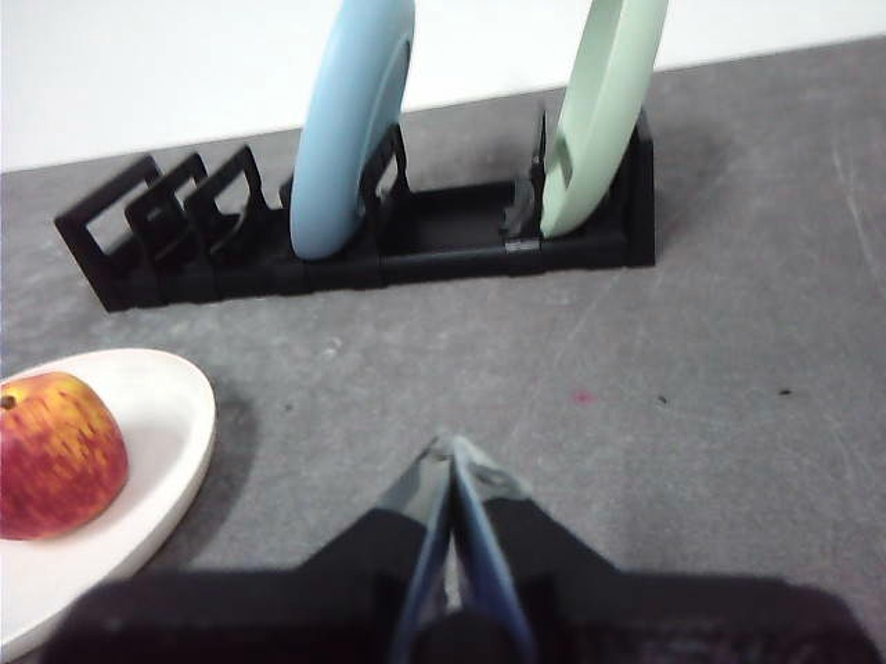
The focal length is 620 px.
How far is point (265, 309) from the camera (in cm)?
43.1
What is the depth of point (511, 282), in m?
0.401
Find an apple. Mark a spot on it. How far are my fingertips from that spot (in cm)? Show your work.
Where the fingertips would meet: at (453, 450), depth ≈ 13.4 cm
Apple: at (56, 454), depth ≈ 26.5 cm
Ahead = object depth - fingertip depth = 26.5 - 13.4 = 13.1 cm
Right of the fingertips ≈ -16.8 cm
Down from the fingertips ≈ 2.7 cm
Total distance = √(ahead² + right² + down²) = √(13.1² + (-16.8)² + 2.7²) = 21.5 cm
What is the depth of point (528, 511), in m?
0.096
